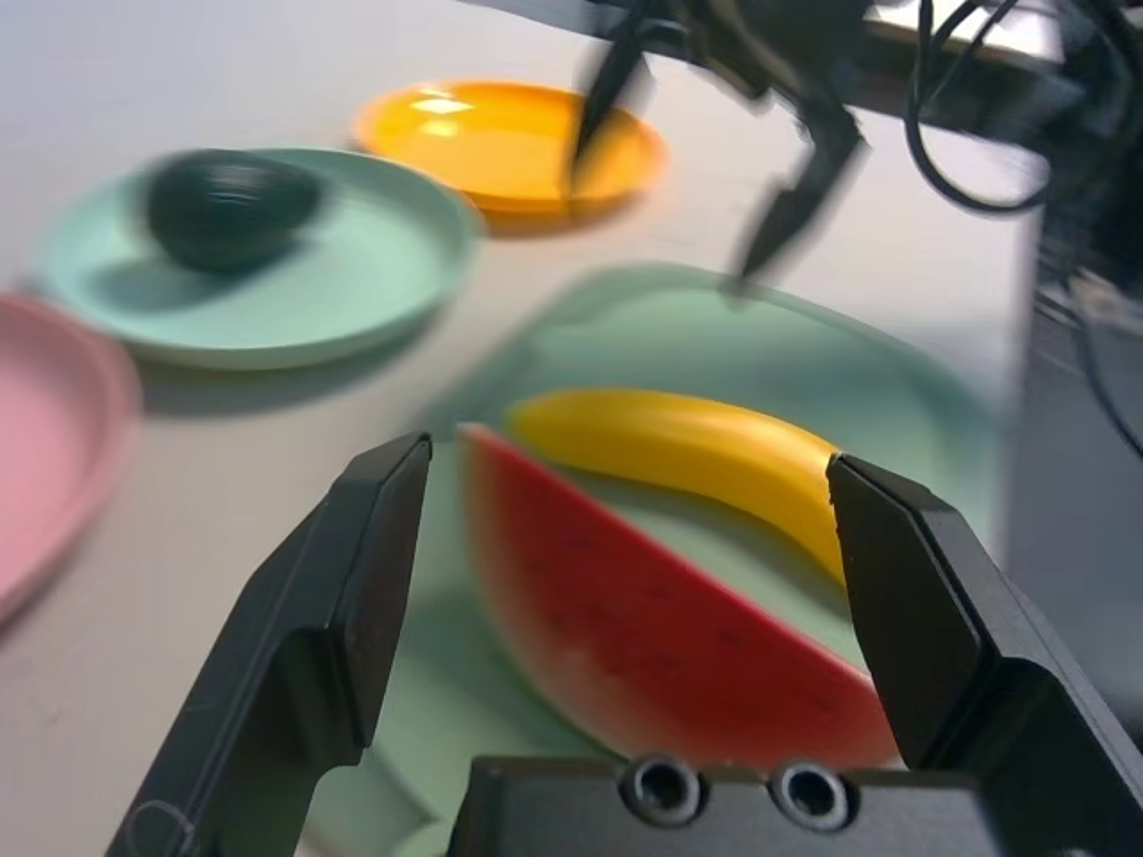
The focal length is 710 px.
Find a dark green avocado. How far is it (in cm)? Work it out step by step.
Location: (224, 213)
Edge pixels: (233, 152), (233, 272)
Span in the image = 272 - 152 = 120 px
Actual span ~ 5.7 cm
Distance = focal length * actual span / span in the image = 710 * 5.7 / 120 = 33.7 cm
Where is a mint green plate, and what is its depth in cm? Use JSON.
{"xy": [386, 250], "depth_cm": 38.6}
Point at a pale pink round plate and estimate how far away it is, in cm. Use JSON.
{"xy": [68, 384], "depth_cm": 28.6}
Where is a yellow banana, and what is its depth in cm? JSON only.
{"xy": [727, 454], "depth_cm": 25.9}
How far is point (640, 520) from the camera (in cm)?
26.8
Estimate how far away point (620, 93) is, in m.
0.29
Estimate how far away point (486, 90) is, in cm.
53.7
